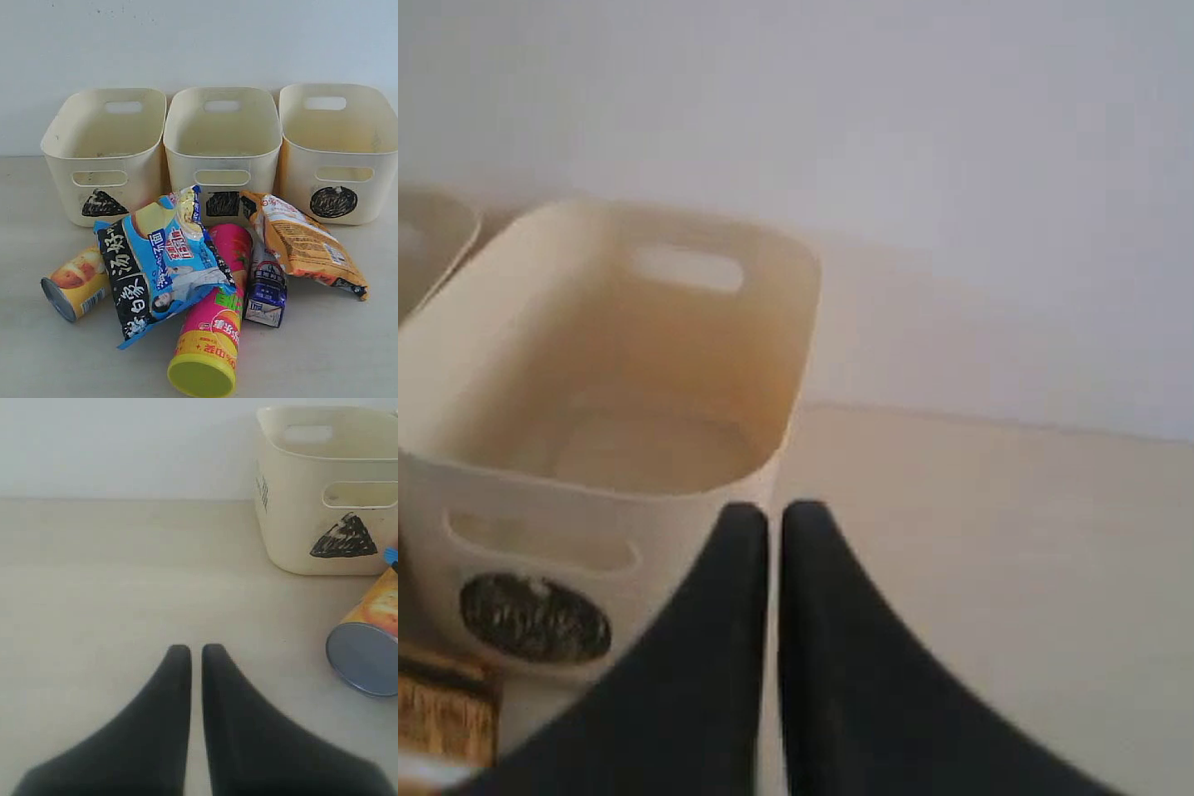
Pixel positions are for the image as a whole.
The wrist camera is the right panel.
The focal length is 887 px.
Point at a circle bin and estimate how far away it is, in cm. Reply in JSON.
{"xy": [598, 399], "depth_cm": 59.9}
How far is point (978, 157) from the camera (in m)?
0.51
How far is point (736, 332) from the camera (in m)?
0.56
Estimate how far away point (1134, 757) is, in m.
0.43
